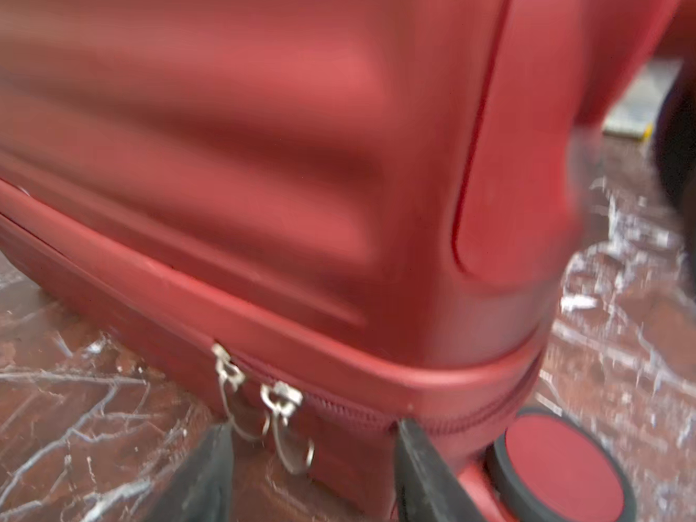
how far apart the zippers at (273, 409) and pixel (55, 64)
About 11.7 cm.
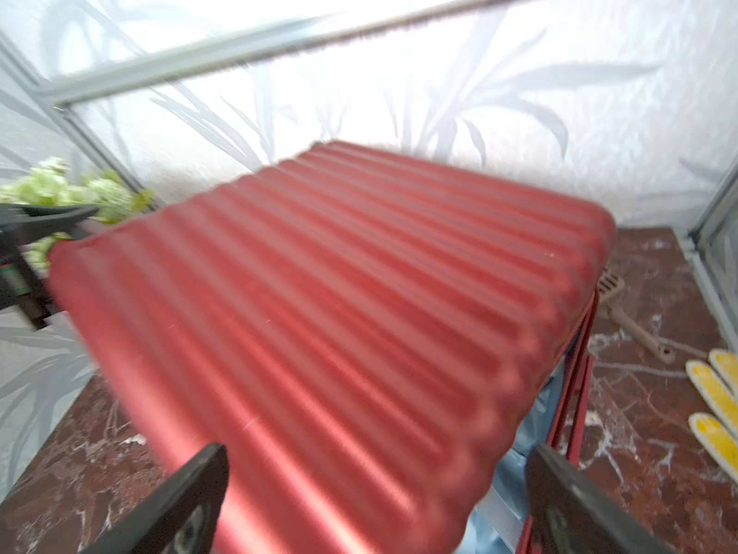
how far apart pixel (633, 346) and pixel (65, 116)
About 112.5 cm.
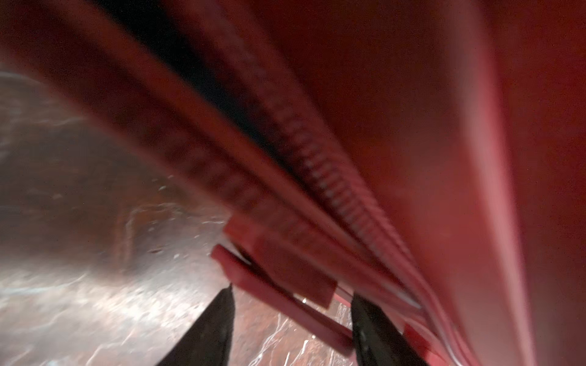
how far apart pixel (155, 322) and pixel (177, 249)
About 4.3 cm.
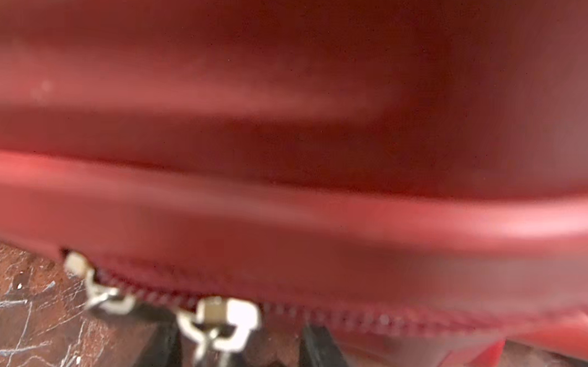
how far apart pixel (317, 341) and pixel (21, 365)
About 17.4 cm.
